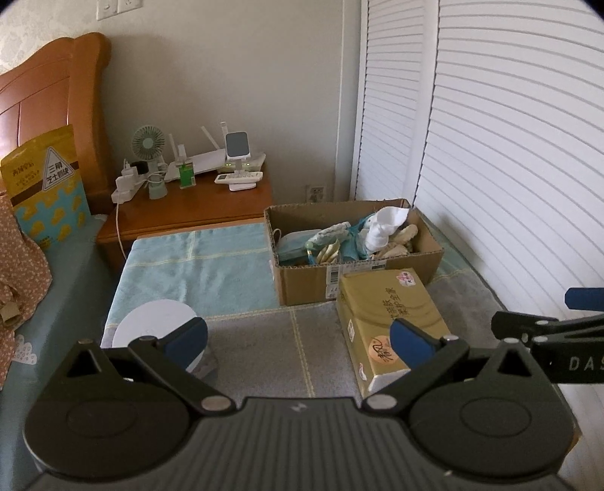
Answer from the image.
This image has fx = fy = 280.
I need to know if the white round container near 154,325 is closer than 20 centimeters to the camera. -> no
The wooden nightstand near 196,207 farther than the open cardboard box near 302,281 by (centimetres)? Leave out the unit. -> 34.8
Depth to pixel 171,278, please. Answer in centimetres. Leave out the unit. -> 39.4
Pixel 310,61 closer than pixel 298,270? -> no
